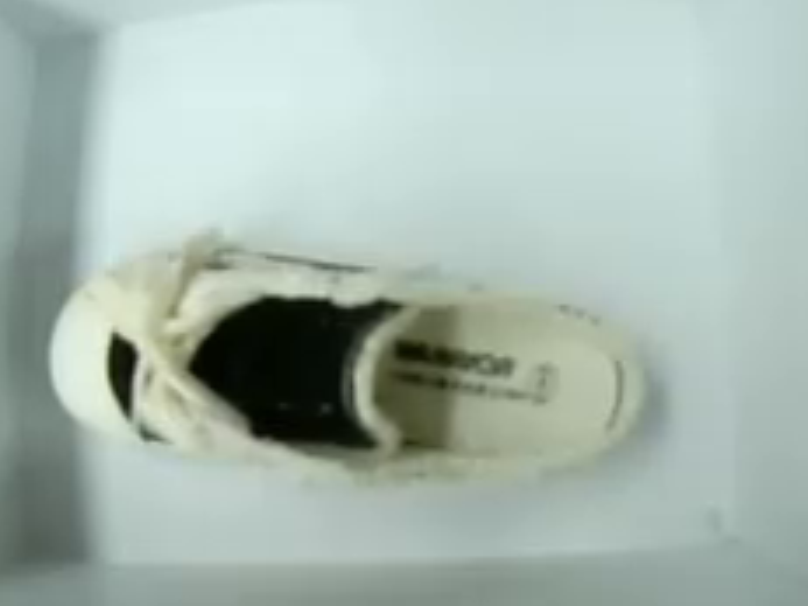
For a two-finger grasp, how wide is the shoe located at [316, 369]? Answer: roughly 3.0 in
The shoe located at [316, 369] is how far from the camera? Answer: roughly 10.6 in
